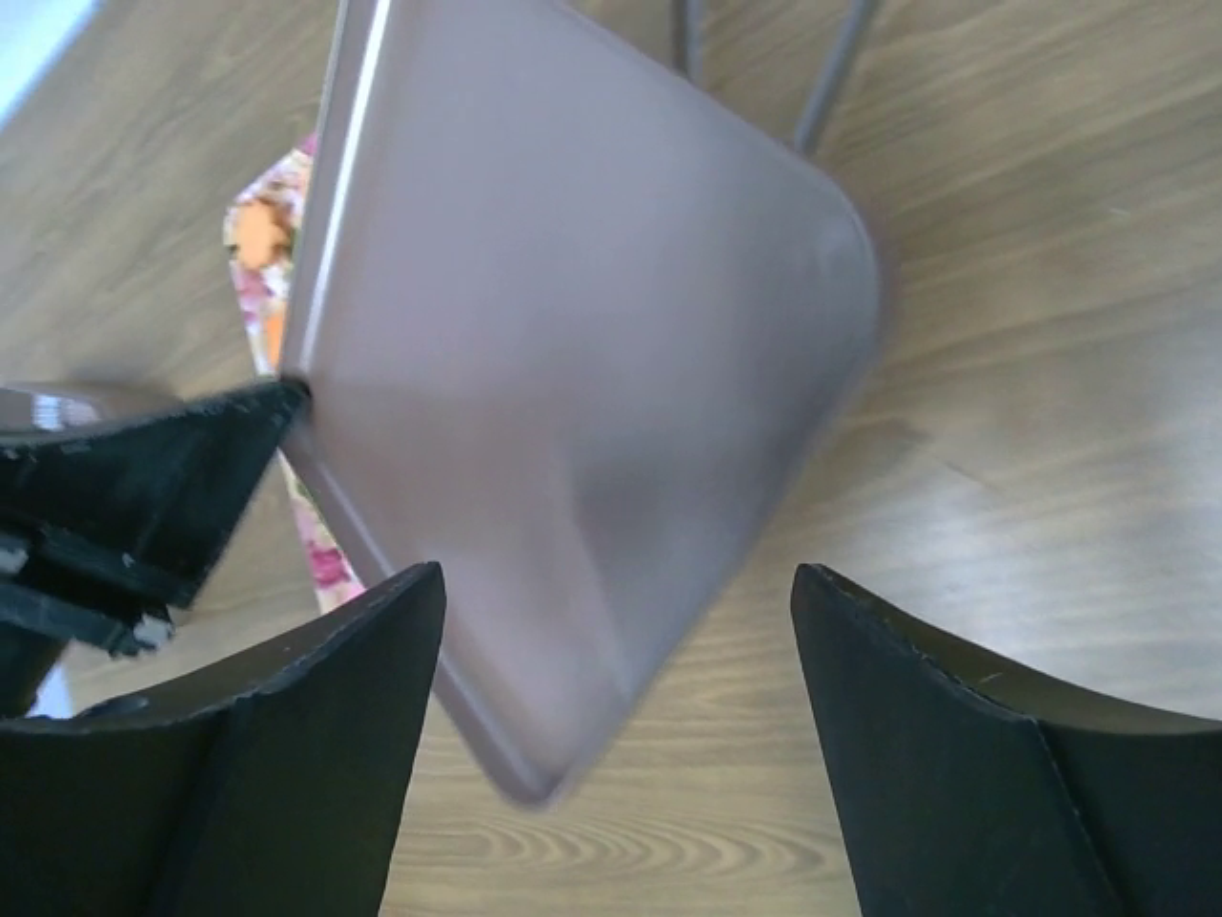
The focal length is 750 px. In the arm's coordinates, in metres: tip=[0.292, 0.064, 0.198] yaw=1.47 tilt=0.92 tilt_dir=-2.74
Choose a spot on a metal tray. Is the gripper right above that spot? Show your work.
Metal tray: at (587, 310)
Going straight down, the gripper lands at: (700, 517)
Gap right in the image ≈ -0.030 m
Gap up in the image ≈ 0.051 m
Image right, in the arm's axes = (cos(yaw), sin(yaw)) = (cos(1.47), sin(1.47)) = (0.101, 0.995)
Image up, in the arm's axes = (-sin(yaw), cos(yaw)) = (-0.995, 0.101)
Move = gap right × image right + gap up × image up = -0.030 × (0.101, 0.995) + 0.051 × (-0.995, 0.101) = (-0.054, -0.025) m
Target = tip + move = (0.292, 0.064) + (-0.054, -0.025) = (0.238, 0.039) m
Length of the move = √((-0.054)² + (-0.025)²) = 0.060 m
Lined up (within 0.02 m)? 0.060 ≥ 0.02, so no
